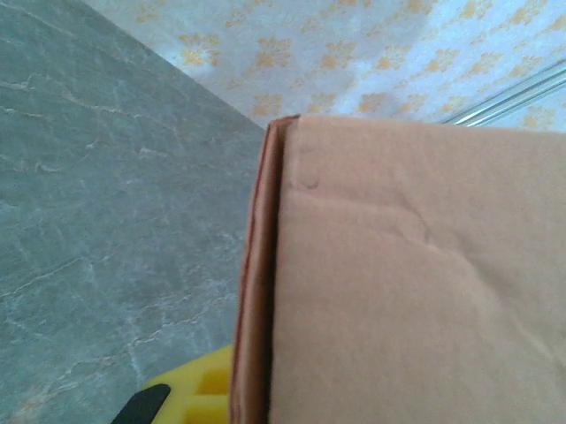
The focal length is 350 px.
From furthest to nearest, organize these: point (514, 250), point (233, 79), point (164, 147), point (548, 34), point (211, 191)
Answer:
point (548, 34), point (233, 79), point (211, 191), point (164, 147), point (514, 250)

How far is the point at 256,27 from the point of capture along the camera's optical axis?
40.5 centimetres

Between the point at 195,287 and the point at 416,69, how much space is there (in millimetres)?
482

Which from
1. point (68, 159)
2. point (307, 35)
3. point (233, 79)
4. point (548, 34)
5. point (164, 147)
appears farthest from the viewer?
point (548, 34)

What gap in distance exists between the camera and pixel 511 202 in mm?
49

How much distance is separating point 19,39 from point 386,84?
0.486 meters

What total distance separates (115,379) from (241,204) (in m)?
0.243

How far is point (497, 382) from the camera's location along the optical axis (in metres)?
0.042

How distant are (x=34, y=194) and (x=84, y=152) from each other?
55 millimetres

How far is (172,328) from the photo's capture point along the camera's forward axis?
0.255m

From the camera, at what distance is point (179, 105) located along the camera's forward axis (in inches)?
15.51

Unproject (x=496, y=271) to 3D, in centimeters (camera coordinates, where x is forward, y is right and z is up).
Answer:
(4.7, 2.9, -0.8)

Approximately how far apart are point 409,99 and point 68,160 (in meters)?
0.556

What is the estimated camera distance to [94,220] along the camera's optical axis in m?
0.239

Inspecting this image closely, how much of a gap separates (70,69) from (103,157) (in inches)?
3.16

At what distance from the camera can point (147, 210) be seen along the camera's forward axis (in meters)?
0.284

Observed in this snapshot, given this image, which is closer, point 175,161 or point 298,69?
point 175,161

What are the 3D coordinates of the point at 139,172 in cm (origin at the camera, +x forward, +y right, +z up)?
(29.4, -11.8, 3.4)

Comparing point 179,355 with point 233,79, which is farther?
point 233,79

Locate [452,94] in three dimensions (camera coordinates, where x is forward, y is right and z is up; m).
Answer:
(0.633, 0.318, 0.216)

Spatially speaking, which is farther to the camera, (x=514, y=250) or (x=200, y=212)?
(x=200, y=212)

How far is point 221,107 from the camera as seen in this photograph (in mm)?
480

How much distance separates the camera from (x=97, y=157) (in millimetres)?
265
